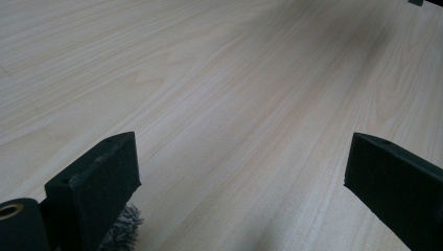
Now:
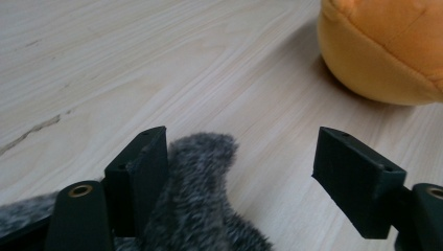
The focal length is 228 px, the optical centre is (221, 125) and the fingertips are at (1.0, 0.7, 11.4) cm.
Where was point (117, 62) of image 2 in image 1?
[25, 106]
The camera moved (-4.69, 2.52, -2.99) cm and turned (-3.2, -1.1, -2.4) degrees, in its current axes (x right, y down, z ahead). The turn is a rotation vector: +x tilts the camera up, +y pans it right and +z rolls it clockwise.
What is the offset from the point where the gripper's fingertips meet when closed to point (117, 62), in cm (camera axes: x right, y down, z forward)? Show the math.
In image 1: (25, 106)
Lens distortion: small
Corrected for the turn = (25, 106) rotated by (3.2, 1.1, 2.4) degrees = (32, 85)
Shift in x = 32 - 117 = -85 px
Pixels from centre = 32 - 221 = -189 px
Depth = (focal length * move right - pixels from centre * move ahead) / shift = (228 * (-4.69) - (-189) * (-2.99)) / (-85) = (-1069.32 - 565.11) / (-85) = -1634.43 / (-85) = 19.2 cm
Right of the camera = (x - centre x) * depth / focal length = (117 - 221) * 19.2 / 228 = -8.8 cm
Down from the camera = (y - centre y) * depth / focal length = (62 - 125) * 19.2 / 228 = -5.3 cm
From the fingertips = (right, down, depth) - fingertips = (-8.8, -5.3, 19.2) - (1.0, 0.7, 11.4) = (-9.8, -6.0, 7.8) cm
Between the fingers? no
